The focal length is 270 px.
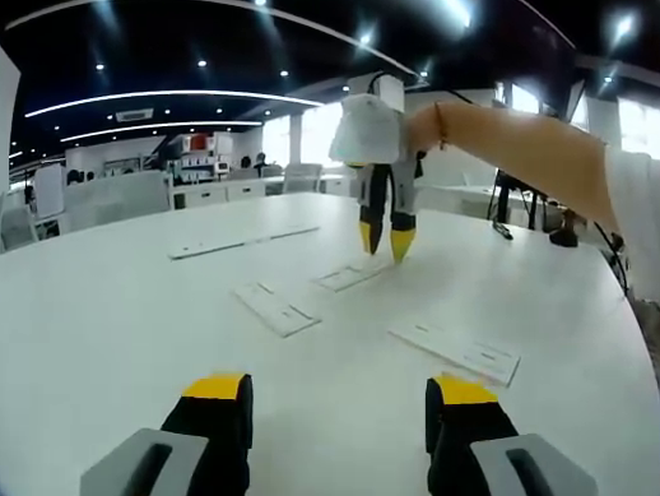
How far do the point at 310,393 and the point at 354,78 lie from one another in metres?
5.020

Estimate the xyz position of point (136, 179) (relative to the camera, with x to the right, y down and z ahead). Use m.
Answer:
(-0.787, -0.281, 0.864)

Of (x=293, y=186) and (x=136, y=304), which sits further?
(x=293, y=186)

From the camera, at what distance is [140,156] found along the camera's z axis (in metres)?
5.312

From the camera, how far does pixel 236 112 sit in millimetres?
5689

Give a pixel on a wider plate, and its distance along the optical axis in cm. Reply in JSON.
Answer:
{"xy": [458, 352], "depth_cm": 18.0}

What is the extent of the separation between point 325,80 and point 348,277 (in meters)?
5.171

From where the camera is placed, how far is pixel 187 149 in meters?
5.384

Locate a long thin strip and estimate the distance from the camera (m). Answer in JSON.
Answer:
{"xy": [241, 242], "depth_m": 0.463}

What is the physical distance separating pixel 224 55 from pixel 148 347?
14.399 feet

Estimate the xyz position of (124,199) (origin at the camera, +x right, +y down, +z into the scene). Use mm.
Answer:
(-829, -196, 838)

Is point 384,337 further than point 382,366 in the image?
Yes

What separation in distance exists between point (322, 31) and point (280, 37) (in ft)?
2.090

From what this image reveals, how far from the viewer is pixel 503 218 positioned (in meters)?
0.833

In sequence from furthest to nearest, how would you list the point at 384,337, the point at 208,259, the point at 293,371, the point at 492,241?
the point at 492,241 → the point at 208,259 → the point at 384,337 → the point at 293,371

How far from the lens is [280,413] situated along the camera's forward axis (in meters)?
0.131

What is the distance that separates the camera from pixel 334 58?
3502 millimetres

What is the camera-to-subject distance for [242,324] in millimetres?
221

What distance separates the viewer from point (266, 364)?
0.173 metres
